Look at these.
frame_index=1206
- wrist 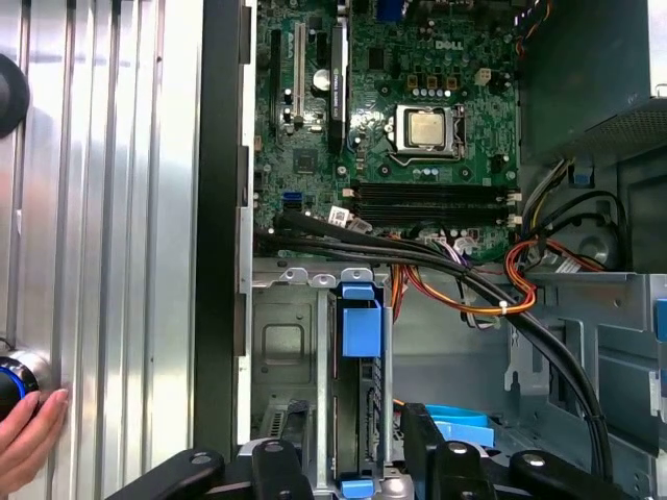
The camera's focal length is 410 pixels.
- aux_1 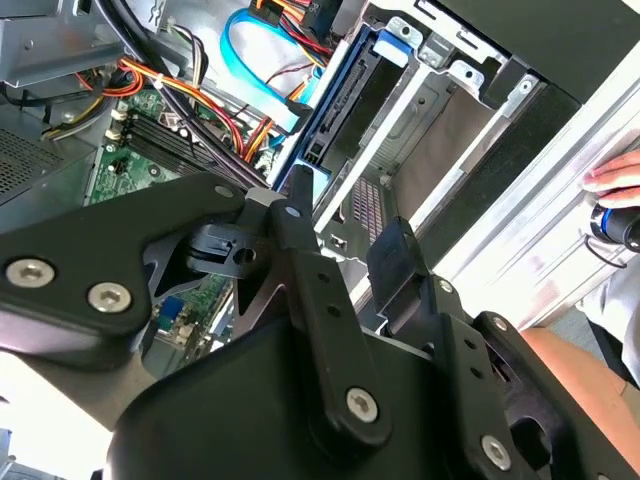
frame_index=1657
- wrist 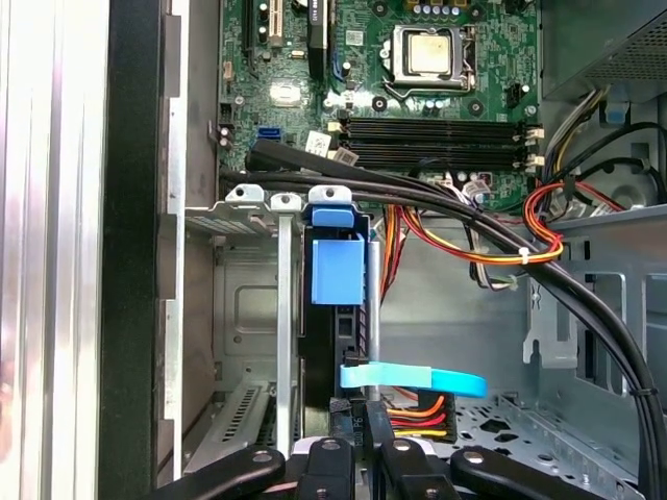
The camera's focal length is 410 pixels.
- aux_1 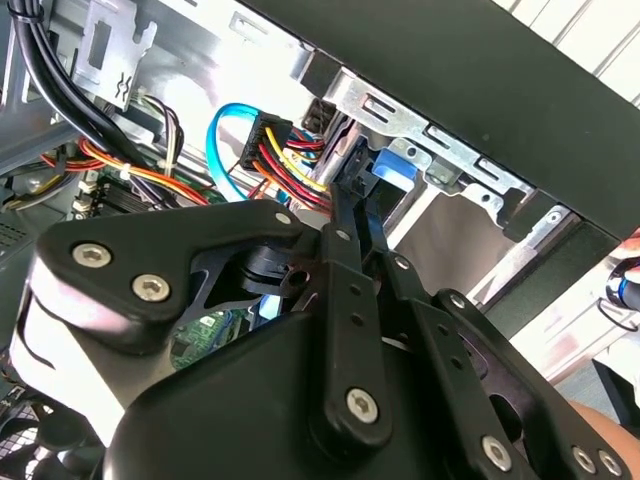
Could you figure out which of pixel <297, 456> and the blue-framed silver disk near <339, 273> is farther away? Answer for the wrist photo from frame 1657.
the blue-framed silver disk near <339, 273>
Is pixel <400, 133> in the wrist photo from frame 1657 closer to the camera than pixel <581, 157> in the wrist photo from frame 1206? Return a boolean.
true
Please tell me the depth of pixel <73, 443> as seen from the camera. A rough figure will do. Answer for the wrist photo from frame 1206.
0.36 m
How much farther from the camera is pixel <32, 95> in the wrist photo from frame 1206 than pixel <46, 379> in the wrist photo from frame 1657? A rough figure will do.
0.06 m
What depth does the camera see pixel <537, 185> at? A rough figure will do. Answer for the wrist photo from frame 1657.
0.30 m
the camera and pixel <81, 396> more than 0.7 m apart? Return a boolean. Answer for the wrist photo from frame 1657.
false
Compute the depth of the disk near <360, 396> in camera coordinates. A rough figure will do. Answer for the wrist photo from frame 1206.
0.23 m
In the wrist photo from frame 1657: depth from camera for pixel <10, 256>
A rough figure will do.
0.31 m
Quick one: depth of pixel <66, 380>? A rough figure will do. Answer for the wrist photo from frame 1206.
0.36 m
